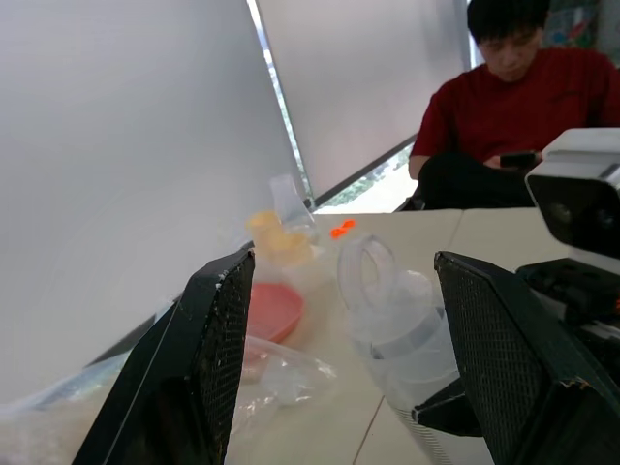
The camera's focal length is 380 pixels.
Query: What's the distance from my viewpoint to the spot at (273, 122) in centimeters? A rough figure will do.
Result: Approximately 99 cm.
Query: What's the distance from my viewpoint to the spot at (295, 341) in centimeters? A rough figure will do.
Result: Approximately 50 cm.
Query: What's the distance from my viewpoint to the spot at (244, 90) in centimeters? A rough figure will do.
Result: Approximately 90 cm.
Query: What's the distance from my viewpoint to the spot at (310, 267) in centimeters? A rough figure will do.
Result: Approximately 57 cm.
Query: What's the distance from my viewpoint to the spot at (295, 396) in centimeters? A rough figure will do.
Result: Approximately 40 cm.
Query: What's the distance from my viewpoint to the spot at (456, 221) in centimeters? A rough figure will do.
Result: Approximately 70 cm.
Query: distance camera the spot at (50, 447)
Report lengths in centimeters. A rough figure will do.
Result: 35 cm.
